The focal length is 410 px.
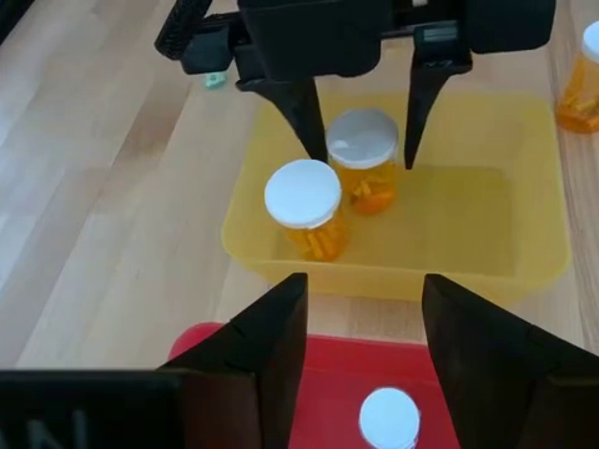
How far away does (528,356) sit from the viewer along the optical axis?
0.196ft

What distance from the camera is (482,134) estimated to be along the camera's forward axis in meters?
0.27

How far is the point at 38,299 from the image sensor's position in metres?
0.33

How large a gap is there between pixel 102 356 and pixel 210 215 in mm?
127

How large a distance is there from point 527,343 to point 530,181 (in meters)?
0.23

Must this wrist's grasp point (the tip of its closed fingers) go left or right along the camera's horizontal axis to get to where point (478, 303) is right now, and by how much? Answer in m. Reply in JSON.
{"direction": "right", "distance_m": 0.020}

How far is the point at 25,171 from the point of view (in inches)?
15.98

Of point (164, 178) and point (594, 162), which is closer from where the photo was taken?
point (594, 162)

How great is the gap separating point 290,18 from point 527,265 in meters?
0.21

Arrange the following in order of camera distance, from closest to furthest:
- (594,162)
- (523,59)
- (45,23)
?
(594,162) < (523,59) < (45,23)

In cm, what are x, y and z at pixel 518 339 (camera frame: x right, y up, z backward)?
(3.7, -2.0, -6.5)

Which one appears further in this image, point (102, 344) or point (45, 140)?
point (45, 140)

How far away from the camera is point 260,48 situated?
16.2 cm

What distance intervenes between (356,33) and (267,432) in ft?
0.44

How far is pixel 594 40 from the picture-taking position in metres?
0.25

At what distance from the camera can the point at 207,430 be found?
4.5cm

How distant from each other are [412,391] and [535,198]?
14.1 cm

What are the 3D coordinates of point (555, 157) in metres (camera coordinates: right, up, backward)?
(0.144, 0.038, -0.217)

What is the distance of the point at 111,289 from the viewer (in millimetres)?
318

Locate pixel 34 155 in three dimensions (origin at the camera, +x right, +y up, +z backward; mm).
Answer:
(-260, 68, -415)

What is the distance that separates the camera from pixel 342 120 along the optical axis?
0.847 feet

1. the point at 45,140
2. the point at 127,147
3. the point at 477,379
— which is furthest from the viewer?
the point at 45,140

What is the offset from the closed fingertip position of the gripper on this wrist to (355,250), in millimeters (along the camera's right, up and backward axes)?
(22, 2, -179)

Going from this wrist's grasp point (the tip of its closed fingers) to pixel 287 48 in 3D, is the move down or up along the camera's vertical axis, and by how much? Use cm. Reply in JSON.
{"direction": "up", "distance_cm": 8.9}

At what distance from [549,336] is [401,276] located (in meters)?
0.14

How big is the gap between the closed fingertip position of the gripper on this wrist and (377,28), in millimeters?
99

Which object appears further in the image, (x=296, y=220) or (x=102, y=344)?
(x=102, y=344)
